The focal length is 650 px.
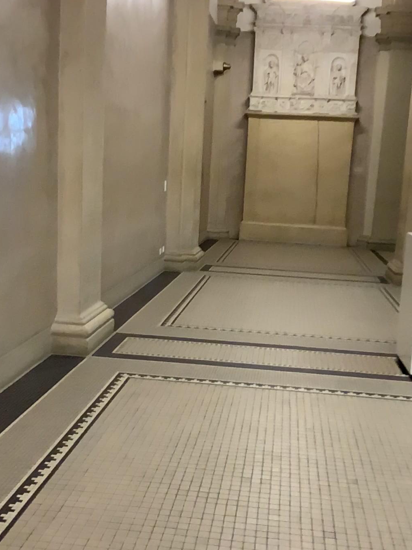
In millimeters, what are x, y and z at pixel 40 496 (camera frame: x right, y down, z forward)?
(-690, 924, 2757)

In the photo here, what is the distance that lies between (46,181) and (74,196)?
330mm

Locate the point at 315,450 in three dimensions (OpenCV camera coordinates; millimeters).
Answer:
(560, 895, 3314)

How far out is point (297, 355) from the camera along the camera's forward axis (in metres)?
4.85

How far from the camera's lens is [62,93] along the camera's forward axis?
4.64 meters

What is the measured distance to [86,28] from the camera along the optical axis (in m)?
4.74

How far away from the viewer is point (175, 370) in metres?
4.49

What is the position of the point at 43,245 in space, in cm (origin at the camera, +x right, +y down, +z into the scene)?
(-113, -20, 459)

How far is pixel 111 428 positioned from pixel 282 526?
1225 mm

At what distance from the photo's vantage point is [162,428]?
11.5ft

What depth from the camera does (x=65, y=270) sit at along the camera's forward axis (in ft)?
16.0

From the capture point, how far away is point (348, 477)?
302 cm

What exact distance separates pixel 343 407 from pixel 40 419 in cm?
177

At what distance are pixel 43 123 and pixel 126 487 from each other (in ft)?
8.53

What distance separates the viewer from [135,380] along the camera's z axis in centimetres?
428

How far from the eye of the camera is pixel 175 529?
2.53m
